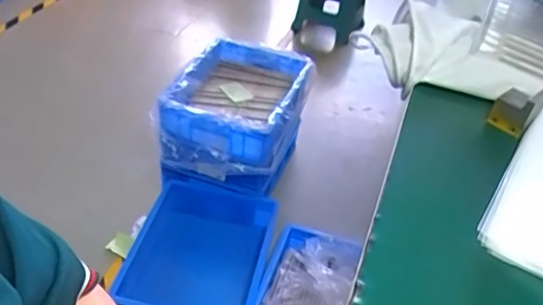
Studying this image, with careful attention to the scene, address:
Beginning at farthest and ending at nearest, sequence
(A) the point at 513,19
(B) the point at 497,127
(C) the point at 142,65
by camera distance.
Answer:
(C) the point at 142,65 > (A) the point at 513,19 > (B) the point at 497,127

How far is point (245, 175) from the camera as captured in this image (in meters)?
1.331

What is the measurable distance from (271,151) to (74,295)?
3.167 ft

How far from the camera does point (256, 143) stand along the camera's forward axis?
128.4cm

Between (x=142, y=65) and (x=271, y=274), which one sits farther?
(x=142, y=65)

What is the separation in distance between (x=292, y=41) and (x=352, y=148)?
1.753ft

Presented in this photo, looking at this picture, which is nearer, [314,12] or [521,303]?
[521,303]

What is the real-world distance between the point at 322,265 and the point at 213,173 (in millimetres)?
354

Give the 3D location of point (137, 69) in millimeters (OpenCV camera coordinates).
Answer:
(-514, -321, 2121)

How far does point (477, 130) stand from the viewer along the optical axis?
0.678 metres

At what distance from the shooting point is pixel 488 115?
25.97 inches

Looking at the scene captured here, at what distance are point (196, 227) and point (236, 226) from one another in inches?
4.22

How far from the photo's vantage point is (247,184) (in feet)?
4.520

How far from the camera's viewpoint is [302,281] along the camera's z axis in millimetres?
1212

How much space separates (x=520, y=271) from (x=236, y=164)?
87.7 centimetres

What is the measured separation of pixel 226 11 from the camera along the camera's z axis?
253.2 centimetres

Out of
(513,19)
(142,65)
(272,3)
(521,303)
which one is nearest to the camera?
(521,303)

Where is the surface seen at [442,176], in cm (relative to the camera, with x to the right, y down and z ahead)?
(21.4, 3.0, 69.1)

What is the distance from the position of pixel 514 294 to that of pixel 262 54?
111.3 cm

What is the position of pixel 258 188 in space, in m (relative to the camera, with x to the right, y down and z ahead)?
(-0.032, 0.090, 1.380)

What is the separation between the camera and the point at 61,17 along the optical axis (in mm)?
2067

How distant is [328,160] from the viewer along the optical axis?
170.7 cm

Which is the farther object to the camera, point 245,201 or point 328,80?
point 328,80
